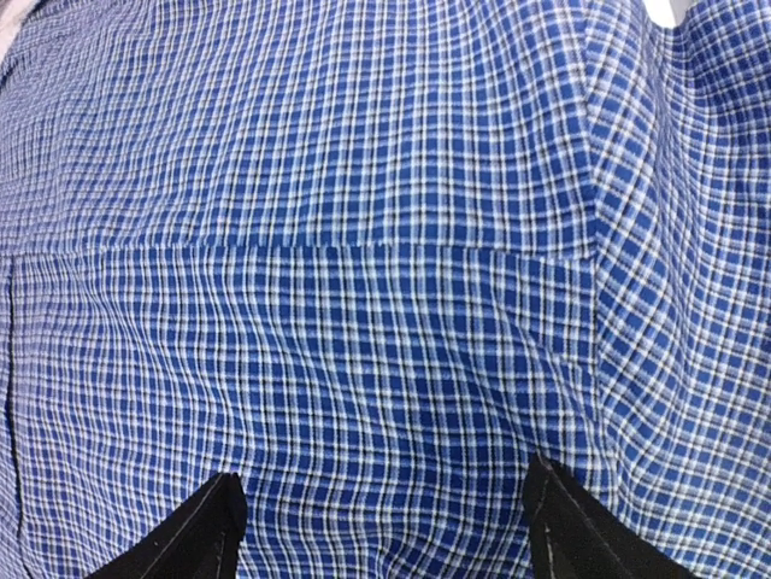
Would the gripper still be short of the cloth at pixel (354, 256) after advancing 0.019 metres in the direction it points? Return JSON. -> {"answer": true}
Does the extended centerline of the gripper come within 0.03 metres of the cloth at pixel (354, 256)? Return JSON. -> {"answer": false}
